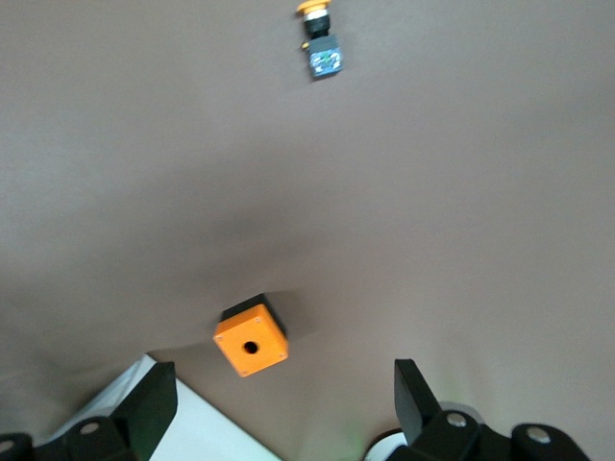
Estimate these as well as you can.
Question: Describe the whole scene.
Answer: A plain greyish surface holds a few separate items, including a small box with a round hole in its face and, at the top edge, a small part with a capped end. A flat white piece and the black gripper fingers are visible along the bottom.

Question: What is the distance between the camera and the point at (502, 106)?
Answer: around 18.4 inches

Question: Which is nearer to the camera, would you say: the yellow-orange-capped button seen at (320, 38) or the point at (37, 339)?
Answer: the yellow-orange-capped button seen at (320, 38)

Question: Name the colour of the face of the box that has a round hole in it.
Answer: Orange

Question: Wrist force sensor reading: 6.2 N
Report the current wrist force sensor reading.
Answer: The wrist force sensor reads 6.2 N.

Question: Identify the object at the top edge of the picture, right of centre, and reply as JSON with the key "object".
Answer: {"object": "push button with a contact block"}

